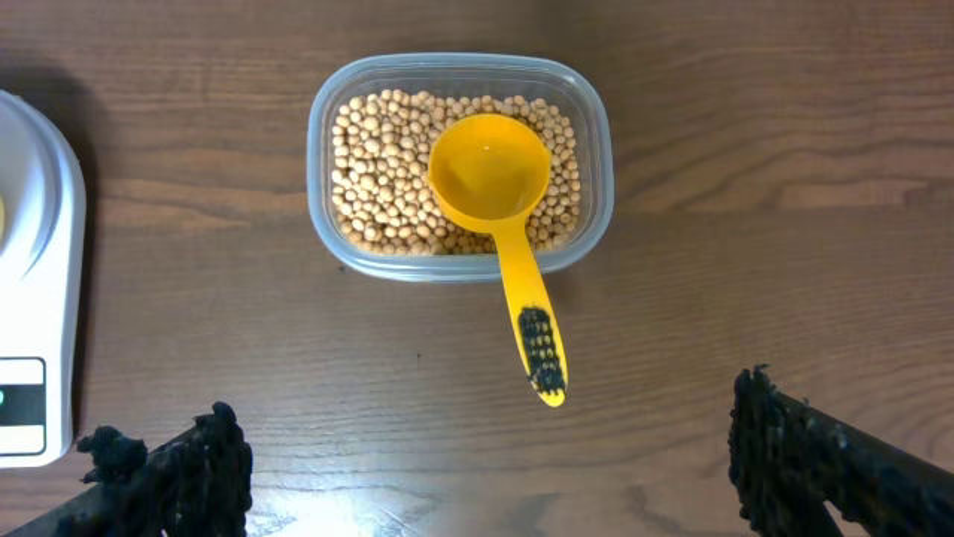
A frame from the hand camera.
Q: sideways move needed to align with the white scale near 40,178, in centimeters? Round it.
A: left: 24 centimeters
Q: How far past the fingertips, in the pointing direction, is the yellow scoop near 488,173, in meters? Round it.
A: 0.20 meters
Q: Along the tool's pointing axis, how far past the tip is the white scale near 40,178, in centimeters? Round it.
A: 19 centimeters
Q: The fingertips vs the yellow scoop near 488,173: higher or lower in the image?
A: lower
